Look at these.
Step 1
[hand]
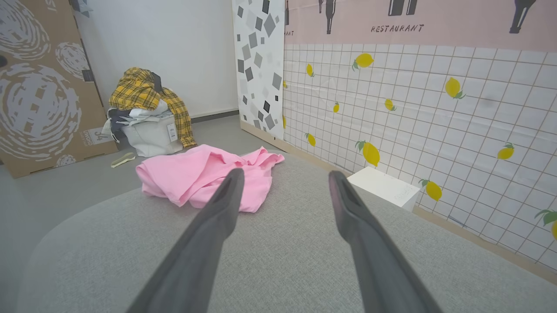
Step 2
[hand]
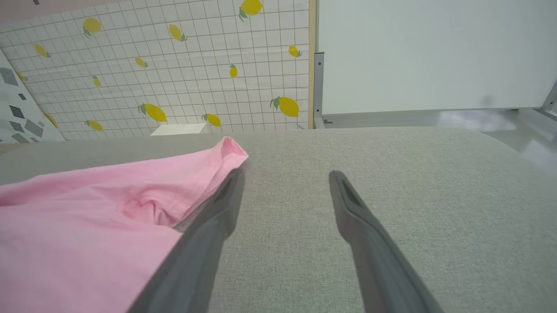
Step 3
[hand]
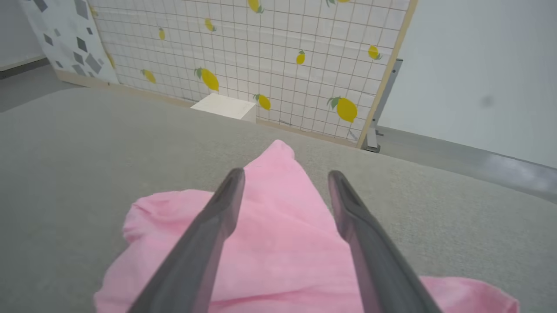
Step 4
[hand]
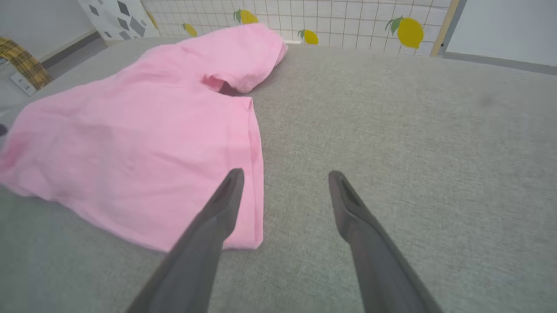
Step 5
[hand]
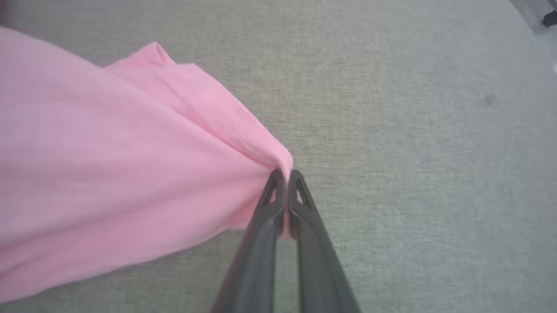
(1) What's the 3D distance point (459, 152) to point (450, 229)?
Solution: 53 millimetres
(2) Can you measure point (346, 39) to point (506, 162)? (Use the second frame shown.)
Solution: 756 millimetres
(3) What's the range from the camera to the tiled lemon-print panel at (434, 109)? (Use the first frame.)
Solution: 674 millimetres
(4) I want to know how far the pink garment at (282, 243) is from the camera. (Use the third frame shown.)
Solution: 190 millimetres
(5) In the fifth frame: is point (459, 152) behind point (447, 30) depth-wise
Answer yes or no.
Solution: no
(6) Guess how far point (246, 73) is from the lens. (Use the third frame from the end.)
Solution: 851 millimetres
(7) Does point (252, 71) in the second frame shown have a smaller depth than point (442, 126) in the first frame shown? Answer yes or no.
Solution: no
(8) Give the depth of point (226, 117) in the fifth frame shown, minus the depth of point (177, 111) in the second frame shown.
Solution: -805 millimetres
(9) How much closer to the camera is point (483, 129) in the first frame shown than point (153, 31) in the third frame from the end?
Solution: 272 millimetres
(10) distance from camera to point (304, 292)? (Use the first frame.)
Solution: 223 millimetres
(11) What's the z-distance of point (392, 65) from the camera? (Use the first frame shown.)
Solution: 735 millimetres
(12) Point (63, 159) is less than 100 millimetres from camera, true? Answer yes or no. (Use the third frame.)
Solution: no
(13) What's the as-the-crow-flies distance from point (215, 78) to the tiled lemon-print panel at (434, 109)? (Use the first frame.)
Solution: 1684 millimetres
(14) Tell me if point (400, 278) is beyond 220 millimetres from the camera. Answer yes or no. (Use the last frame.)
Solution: no
